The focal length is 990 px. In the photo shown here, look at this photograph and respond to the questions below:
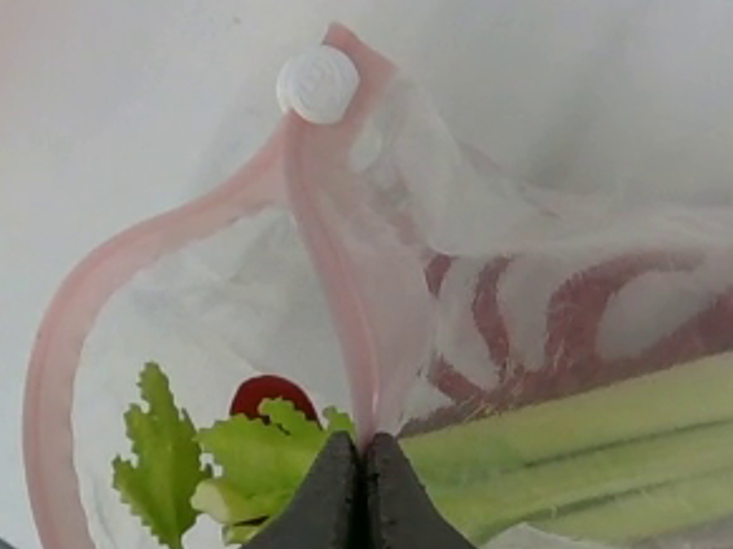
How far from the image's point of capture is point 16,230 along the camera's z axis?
1.575ft

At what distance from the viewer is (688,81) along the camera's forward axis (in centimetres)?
41.8

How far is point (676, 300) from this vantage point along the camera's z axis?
1.242 feet

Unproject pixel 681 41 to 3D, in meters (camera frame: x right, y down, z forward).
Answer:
(0.132, -0.100, 0.421)

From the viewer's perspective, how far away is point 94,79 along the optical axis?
1.576 ft

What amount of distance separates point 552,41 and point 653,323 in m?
0.135

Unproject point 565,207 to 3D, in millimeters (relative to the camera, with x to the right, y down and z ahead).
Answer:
(79, -29, 401)

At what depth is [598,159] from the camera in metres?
0.423

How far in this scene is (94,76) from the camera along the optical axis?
0.480m

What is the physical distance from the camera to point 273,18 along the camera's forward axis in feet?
1.521

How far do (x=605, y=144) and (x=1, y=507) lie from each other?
1.078 feet

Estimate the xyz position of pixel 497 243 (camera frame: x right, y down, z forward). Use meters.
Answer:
(0.050, -0.014, 0.387)

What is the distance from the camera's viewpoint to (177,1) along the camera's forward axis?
1.562ft

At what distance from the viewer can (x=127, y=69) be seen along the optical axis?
47.7cm
